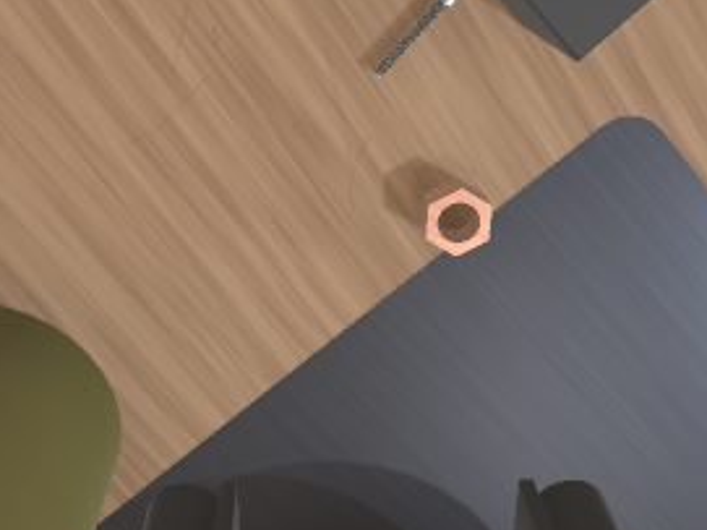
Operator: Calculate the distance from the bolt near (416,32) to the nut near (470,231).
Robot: 5.3 cm
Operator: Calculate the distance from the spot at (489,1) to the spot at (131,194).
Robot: 10.2 cm
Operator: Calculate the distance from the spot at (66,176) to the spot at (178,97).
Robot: 3.6 cm
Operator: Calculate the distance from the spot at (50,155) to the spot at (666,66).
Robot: 15.6 cm
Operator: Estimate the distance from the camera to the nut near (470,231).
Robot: 22.7 cm
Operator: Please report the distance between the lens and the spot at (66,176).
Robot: 22.0 cm
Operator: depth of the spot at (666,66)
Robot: 21.8 cm
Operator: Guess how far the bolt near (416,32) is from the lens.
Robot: 20.7 cm
